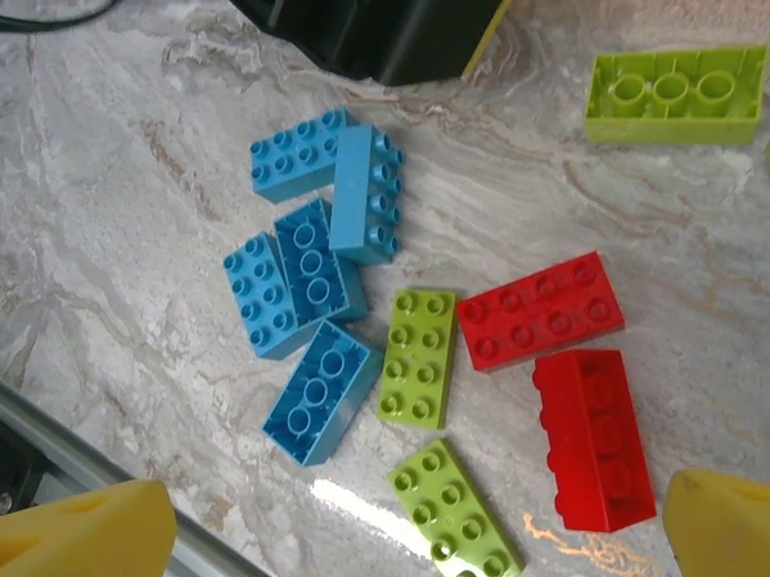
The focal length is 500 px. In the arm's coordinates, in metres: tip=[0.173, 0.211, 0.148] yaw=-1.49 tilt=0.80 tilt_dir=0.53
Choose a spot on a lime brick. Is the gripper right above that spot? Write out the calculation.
Lime brick: pixel (472, 553)
Spot straight below the gripper: (548, 464)
Error right in the image ≈ -0.033 m
Error up in the image ≈ -0.035 m
Image right, in the arm's axes = (cos(yaw), sin(yaw)) = (cos(-1.49), sin(-1.49)) = (0.081, -0.997)
Image up, in the arm's axes = (-sin(yaw), cos(yaw)) = (0.997, 0.081)
Move = error right × image right + error up × image up = -0.033 × (0.081, -0.997) + (-0.035) × (0.997, 0.081) = (-0.038, 0.030) m
Goal = tip + move = (0.173, 0.211) + (-0.038, 0.030) = (0.135, 0.241) m
Distance to move = √((-0.038)² + 0.030²) = 0.048 m
Lined up (within 0.02 m)? 0.048 ≥ 0.02, so no
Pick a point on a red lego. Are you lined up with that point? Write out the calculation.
Red lego: pixel (563, 305)
Spot straight below the gripper: (548, 464)
Error right in the image ≈ 0.015 m
Error up in the image ≈ 0.063 m
Image right, in the arm's axes = (cos(yaw), sin(yaw)) = (cos(-1.49), sin(-1.49)) = (0.081, -0.997)
Image up, in the arm's axes = (-sin(yaw), cos(yaw)) = (0.997, 0.081)
Move = error right × image right + error up × image up = 0.015 × (0.081, -0.997) + 0.063 × (0.997, 0.081) = (0.064, -0.010) m
Goal = tip + move = (0.173, 0.211) + (0.064, -0.010) = (0.237, 0.201) m
Distance to move = √(0.064² + (-0.010)²) = 0.065 m
Lined up (within 0.02 m)? 0.065 ≥ 0.02, so no
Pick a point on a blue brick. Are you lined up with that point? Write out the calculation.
Blue brick: pixel (329, 384)
Spot straight below the gripper: (548, 464)
Error right in the image ≈ -0.094 m
Error up in the image ≈ 0.038 m
Image right, in the arm's axes = (cos(yaw), sin(yaw)) = (cos(-1.49), sin(-1.49)) = (0.081, -0.997)
Image up, in the arm's axes = (-sin(yaw), cos(yaw)) = (0.997, 0.081)
Move = error right × image right + error up × image up = -0.094 × (0.081, -0.997) + 0.038 × (0.997, 0.081) = (0.030, 0.097) m
Goal = tip + move = (0.173, 0.211) + (0.030, 0.097) = (0.203, 0.308) m
Distance to move = √(0.030² + 0.097²) = 0.102 m
Lined up (within 0.02 m)? 0.102 ≥ 0.02, so no
